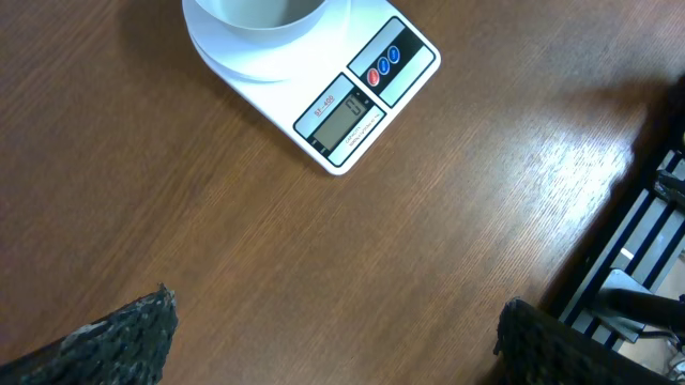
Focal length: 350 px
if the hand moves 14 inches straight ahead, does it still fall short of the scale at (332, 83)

no

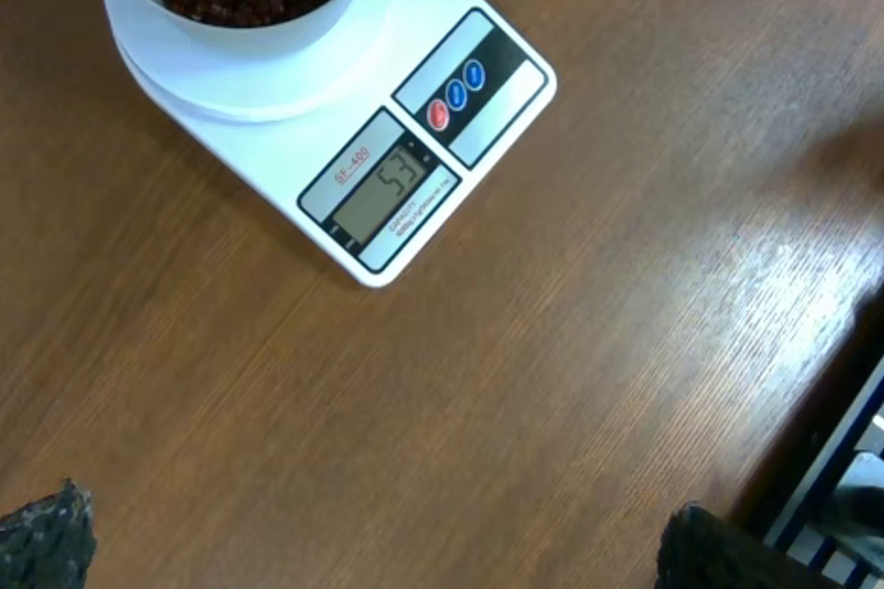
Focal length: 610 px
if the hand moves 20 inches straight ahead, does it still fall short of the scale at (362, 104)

no

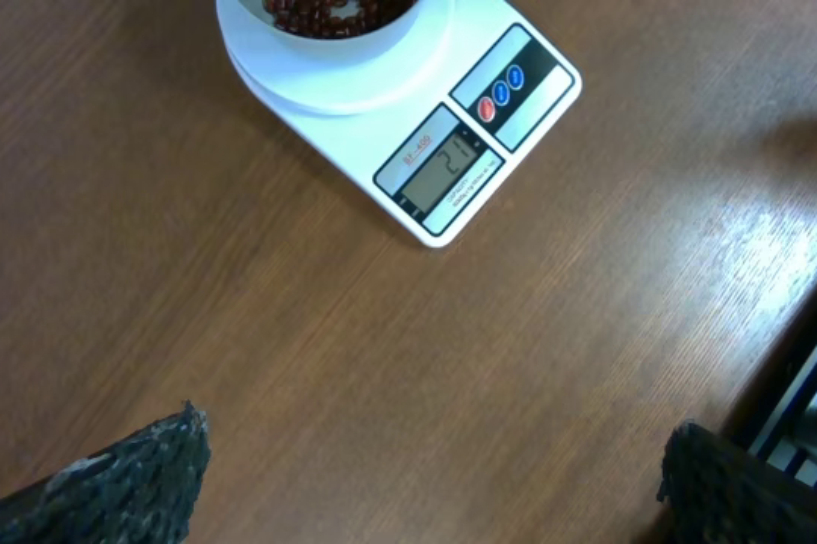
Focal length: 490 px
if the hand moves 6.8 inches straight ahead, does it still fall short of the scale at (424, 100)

yes

